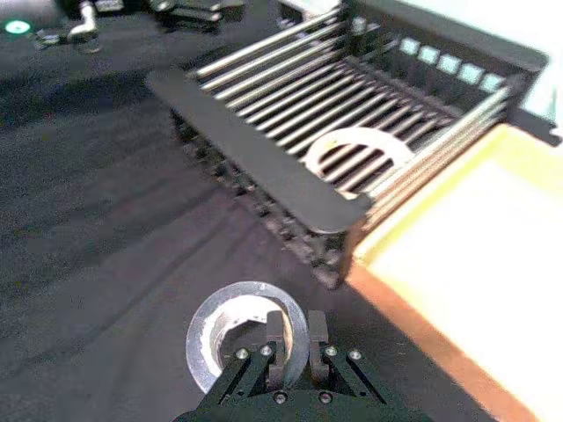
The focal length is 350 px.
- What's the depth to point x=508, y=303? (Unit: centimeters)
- 24.5 centimeters
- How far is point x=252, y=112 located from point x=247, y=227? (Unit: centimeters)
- 14.8 centimeters
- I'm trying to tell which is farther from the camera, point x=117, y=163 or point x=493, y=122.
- point x=117, y=163
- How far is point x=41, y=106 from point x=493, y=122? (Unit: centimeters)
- 48.6 centimeters
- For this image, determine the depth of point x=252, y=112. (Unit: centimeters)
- 37.8 centimeters
